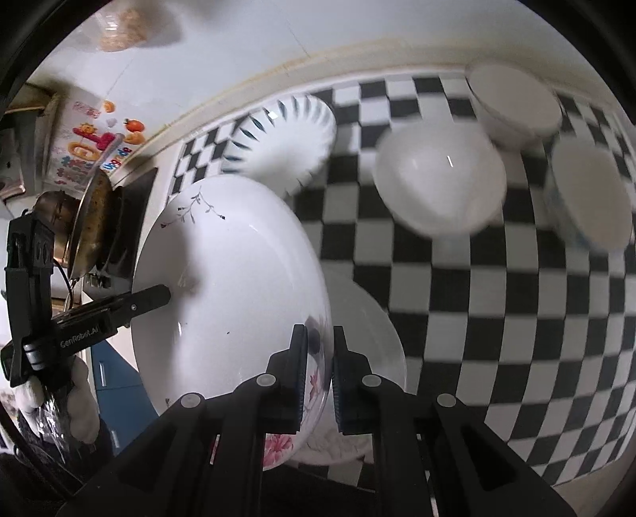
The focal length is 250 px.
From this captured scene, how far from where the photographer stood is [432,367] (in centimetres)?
19.7

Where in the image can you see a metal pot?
[49,207]

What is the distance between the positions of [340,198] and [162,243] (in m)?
0.185

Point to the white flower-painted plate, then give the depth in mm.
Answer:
(238, 278), 160 mm

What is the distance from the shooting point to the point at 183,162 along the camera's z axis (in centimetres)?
43.3

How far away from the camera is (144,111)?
0.364 m

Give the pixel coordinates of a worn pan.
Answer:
(90, 222)

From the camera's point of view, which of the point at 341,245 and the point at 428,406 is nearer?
the point at 428,406

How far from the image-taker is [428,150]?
0.221 meters

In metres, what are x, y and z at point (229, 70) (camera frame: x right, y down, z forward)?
(-0.147, -0.337, 0.297)

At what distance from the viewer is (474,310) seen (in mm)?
188

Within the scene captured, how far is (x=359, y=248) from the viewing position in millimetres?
245

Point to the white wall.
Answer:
[247, 35]

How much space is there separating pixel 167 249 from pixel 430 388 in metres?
0.266

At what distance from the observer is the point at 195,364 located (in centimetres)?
17.2

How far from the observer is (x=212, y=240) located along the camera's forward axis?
16.7 cm

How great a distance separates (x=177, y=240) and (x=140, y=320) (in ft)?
0.254

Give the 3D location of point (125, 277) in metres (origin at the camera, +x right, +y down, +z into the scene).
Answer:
(-0.485, 0.022, 0.484)

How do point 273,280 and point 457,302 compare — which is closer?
point 273,280

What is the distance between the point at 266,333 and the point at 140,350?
0.126 meters

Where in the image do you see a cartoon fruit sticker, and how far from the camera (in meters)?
(134, 125), 0.406 meters

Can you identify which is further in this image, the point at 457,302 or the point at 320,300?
the point at 457,302

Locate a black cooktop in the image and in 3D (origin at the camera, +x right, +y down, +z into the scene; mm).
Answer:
(132, 207), at (-511, -171, 530)
